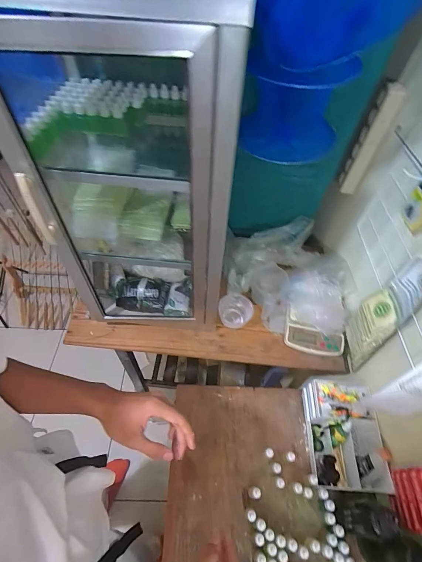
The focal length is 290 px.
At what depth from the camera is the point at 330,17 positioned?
0.372 metres

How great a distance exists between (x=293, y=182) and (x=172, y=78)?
1.372 ft

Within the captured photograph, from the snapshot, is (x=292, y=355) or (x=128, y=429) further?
(x=292, y=355)

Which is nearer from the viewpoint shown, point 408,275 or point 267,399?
point 408,275

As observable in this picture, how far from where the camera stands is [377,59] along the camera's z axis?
47.7cm

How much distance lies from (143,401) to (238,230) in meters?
0.736

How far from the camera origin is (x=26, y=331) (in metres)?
1.641

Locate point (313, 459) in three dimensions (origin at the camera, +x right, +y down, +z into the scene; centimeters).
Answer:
(25.2, 43.6, 70.7)

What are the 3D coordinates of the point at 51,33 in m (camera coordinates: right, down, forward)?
(-0.163, -0.254, 0.296)

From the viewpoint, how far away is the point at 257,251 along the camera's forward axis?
0.887 meters

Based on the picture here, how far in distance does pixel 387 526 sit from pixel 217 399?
42.0cm

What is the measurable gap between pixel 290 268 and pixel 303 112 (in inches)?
18.87

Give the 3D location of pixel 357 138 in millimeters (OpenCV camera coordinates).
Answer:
(366, -356, 723)

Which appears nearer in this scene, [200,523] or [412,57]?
[412,57]

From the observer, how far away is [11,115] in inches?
15.93

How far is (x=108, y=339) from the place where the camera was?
2.640ft

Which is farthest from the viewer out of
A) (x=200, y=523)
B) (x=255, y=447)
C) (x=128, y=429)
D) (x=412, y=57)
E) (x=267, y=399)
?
(x=267, y=399)

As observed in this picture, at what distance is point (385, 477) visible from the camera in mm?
615

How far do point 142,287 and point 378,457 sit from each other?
68.9 cm

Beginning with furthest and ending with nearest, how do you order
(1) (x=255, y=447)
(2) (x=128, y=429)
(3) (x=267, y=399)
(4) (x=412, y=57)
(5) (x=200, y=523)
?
(3) (x=267, y=399) → (1) (x=255, y=447) → (5) (x=200, y=523) → (4) (x=412, y=57) → (2) (x=128, y=429)

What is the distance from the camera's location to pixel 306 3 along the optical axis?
33.1 centimetres

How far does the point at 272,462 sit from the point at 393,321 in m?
0.439

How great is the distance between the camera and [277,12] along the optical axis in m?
0.325
